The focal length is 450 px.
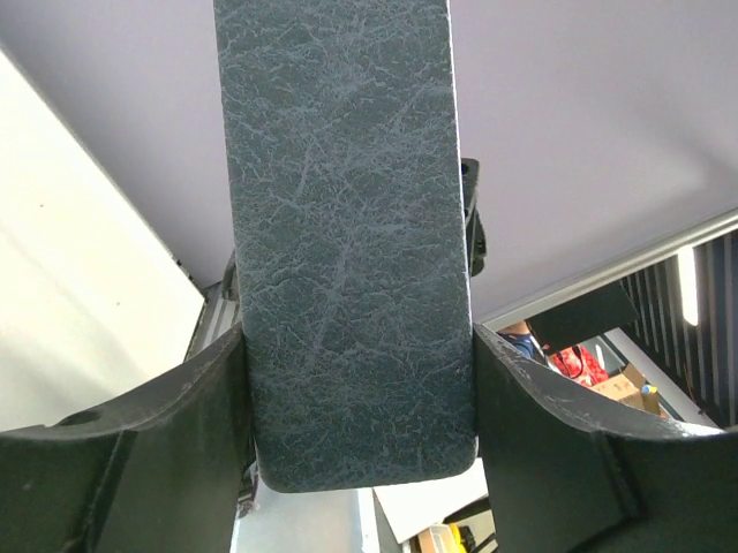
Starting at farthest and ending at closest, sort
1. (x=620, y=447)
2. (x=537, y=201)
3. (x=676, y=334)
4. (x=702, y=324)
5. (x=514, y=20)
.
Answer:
(x=676, y=334), (x=702, y=324), (x=537, y=201), (x=514, y=20), (x=620, y=447)

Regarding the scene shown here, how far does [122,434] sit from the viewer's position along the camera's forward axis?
60mm

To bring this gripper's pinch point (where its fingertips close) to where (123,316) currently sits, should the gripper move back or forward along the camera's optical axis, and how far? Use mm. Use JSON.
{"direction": "forward", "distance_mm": 339}

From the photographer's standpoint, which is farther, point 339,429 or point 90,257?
point 90,257

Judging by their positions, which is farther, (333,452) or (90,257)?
(90,257)

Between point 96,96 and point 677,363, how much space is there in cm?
458.1

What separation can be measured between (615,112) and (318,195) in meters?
0.748

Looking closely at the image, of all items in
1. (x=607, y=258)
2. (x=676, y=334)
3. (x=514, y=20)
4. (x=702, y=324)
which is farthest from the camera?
(x=676, y=334)

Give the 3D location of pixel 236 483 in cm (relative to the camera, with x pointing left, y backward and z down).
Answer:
(3.2, -10.8, 5.0)

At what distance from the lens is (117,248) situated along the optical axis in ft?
1.739

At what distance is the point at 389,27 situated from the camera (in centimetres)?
11.8

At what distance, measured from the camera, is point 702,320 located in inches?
137.68

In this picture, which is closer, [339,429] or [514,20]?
[339,429]

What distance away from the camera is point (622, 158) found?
74.4 cm

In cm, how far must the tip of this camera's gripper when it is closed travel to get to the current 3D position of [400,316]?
3.2

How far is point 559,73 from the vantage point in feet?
2.163

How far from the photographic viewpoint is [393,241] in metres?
0.118

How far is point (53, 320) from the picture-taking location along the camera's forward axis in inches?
15.53

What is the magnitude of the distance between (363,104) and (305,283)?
0.162ft

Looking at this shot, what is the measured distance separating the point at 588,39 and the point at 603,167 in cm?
20.5

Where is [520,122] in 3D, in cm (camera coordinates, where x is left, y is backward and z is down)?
(-23.1, -68.9, -23.8)

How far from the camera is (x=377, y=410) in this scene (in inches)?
4.73

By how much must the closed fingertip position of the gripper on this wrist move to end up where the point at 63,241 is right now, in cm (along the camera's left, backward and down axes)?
(30.8, -30.1, -5.3)

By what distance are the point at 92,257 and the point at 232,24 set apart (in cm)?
45.5

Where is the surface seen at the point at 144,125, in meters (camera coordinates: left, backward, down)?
(0.315, -0.623, -0.212)

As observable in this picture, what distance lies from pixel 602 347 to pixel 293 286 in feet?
15.786

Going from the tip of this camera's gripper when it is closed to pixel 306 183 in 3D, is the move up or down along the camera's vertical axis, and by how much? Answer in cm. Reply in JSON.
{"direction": "up", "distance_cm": 4.2}
